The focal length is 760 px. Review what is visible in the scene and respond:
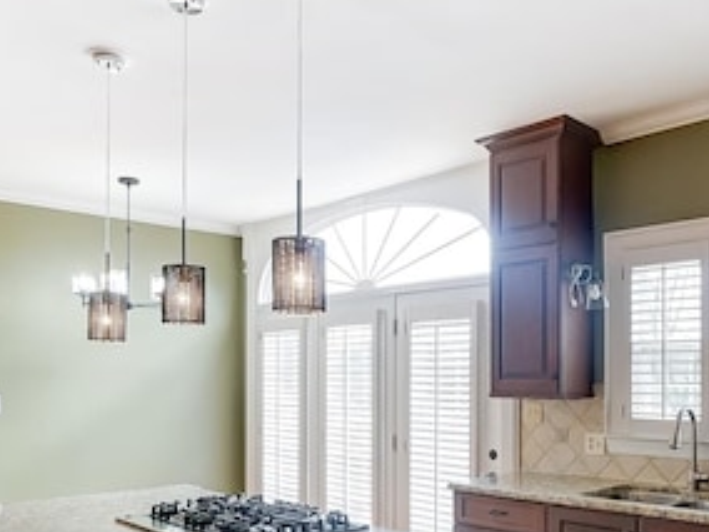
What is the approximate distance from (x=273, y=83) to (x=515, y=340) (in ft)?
5.37

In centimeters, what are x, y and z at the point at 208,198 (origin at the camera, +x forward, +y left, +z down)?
(545, 97, -44)

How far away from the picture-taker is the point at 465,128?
12.7 feet

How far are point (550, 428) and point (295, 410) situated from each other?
2298 millimetres

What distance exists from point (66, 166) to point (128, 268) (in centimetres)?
122

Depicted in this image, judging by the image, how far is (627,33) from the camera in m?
2.74

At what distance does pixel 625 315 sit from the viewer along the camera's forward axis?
11.6 feet

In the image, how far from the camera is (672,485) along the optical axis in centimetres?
325

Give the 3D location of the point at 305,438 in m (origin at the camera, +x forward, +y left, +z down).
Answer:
(5.48, 0.34, 1.26)

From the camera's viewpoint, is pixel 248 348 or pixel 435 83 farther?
pixel 248 348

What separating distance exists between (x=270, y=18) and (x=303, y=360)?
322 centimetres

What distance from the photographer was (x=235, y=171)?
15.5 ft

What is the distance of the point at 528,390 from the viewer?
363 centimetres

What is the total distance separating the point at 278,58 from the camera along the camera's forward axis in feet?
10.2

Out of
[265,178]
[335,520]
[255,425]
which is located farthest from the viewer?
[255,425]

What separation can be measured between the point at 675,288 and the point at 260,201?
305 centimetres

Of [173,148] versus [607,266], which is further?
[173,148]

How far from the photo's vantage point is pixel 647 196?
3568 mm

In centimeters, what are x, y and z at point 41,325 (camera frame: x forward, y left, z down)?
(541, 208, 43)

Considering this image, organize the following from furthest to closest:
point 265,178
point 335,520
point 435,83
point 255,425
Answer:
point 255,425 > point 265,178 > point 435,83 > point 335,520

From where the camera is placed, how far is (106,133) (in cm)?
412

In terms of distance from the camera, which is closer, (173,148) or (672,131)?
(672,131)

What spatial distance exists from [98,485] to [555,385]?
11.7 ft
